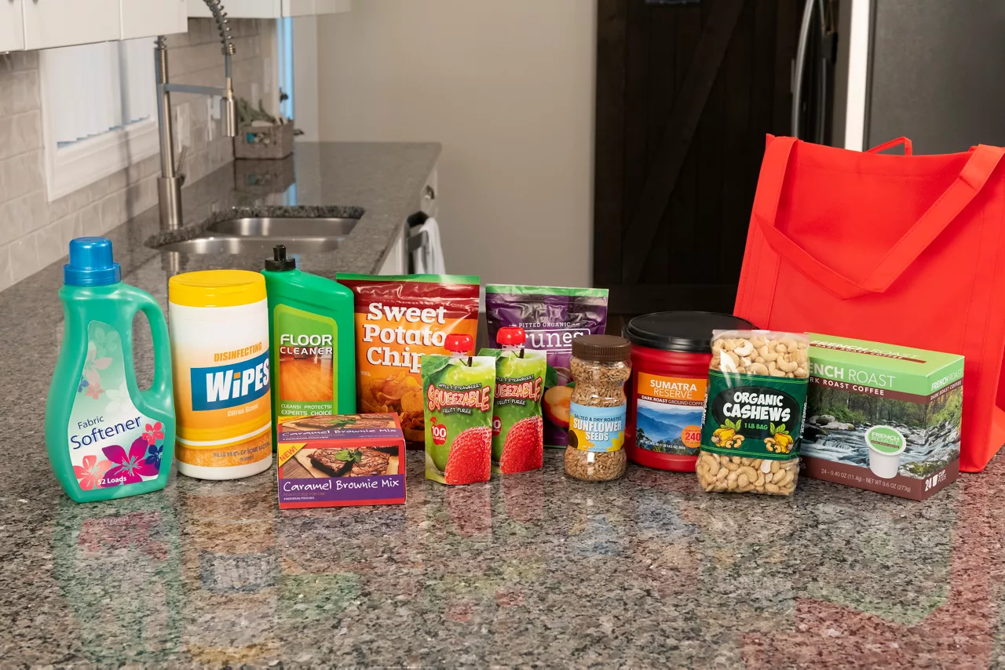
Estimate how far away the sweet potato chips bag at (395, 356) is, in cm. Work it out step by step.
Opposite edges: (413, 274), (413, 442)
True span ~ 18.8 cm
Span in the image = 442 - 274 = 168 px
Focal length ~ 1010 px
Depth = focal length * true span / span in the image = 1010 * 18.8 / 168 = 113.0 cm
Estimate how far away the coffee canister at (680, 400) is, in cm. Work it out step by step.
Opposite edges: (689, 311), (689, 472)
True span ~ 17.3 cm
Span in the image = 472 - 311 = 161 px
Depth = focal length * true span / span in the image = 1010 * 17.3 / 161 = 108.5 cm
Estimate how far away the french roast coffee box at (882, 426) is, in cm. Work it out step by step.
Opposite edges: (882, 342), (883, 493)
True span ~ 15.5 cm
Span in the image = sqrt((883 - 882)**2 + (493 - 342)**2) = 151 px
Depth = focal length * true span / span in the image = 1010 * 15.5 / 151 = 103.7 cm
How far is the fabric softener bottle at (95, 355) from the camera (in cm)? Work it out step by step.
Opposite edges: (107, 238), (105, 500)
True span ~ 25.9 cm
Span in the image = sqrt((107 - 105)**2 + (500 - 238)**2) = 262 px
Depth = focal length * true span / span in the image = 1010 * 25.9 / 262 = 99.8 cm
